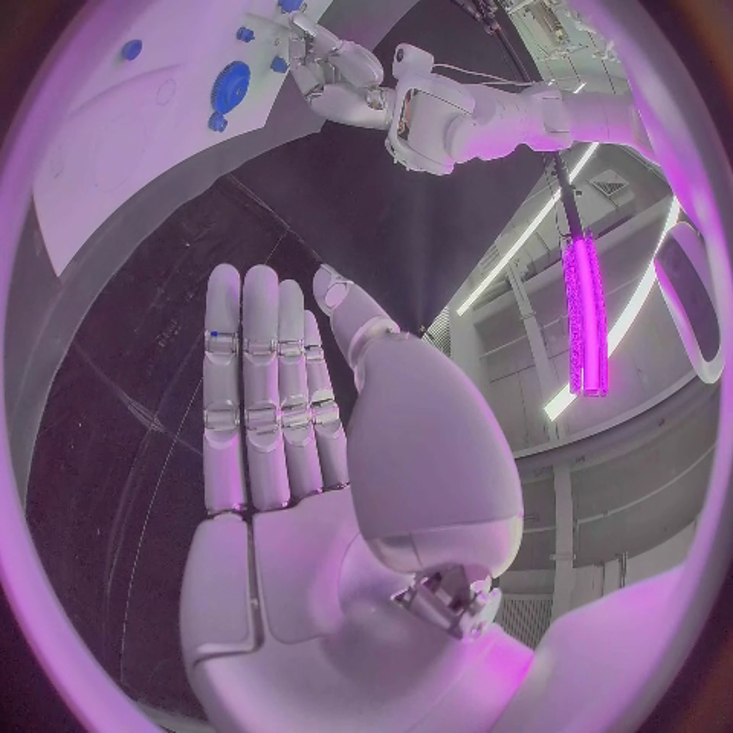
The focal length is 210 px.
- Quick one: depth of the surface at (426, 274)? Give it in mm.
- About 1180 millimeters.
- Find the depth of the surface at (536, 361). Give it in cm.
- About 170 centimeters.
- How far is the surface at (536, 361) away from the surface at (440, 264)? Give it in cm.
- About 153 centimeters.
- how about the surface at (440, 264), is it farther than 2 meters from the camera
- No.
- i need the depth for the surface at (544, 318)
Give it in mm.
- About 1891 millimeters.
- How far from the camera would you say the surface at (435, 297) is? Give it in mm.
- About 1283 millimeters.
